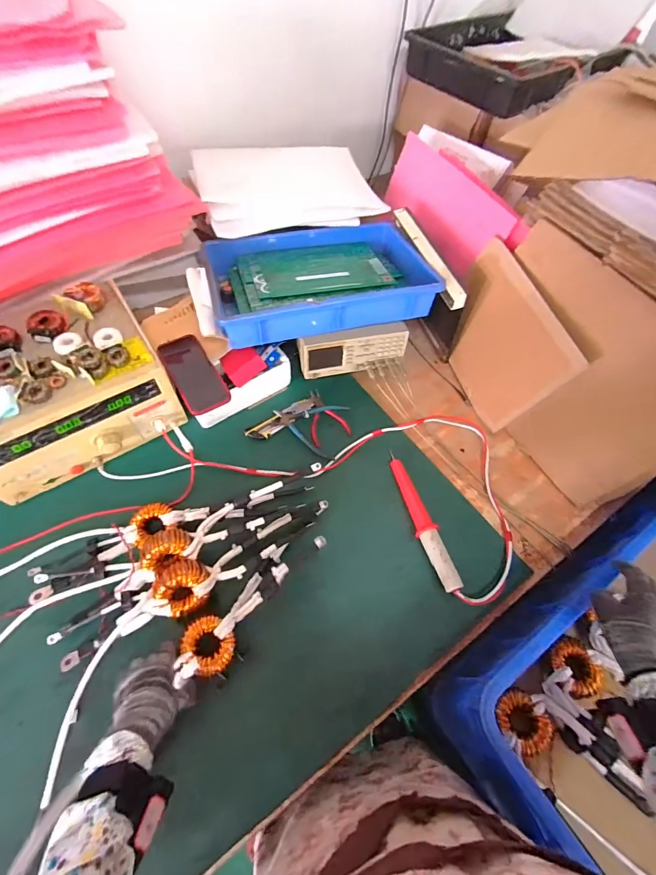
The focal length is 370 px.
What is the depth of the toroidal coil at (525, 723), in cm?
51.1
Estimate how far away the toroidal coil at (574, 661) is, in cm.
55.0
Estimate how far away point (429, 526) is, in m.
0.637
